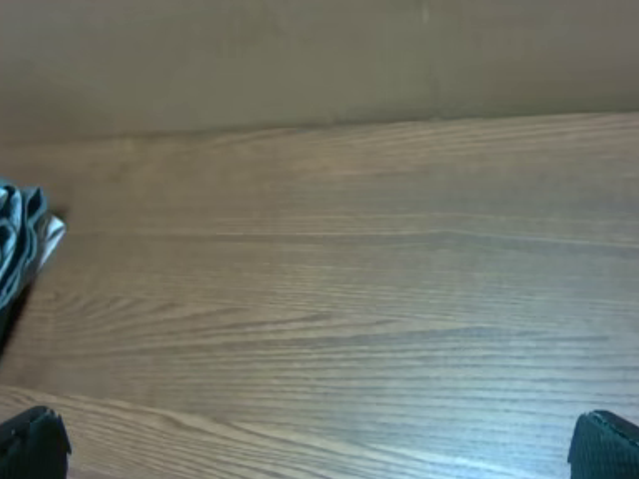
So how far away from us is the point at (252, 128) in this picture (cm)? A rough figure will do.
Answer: 74 cm
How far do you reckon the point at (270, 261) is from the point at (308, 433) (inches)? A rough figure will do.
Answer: 8 in
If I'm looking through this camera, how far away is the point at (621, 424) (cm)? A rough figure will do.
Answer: 8 cm
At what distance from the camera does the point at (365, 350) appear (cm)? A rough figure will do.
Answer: 53 cm
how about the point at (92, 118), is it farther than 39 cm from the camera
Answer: yes
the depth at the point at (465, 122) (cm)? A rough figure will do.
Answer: 63 cm
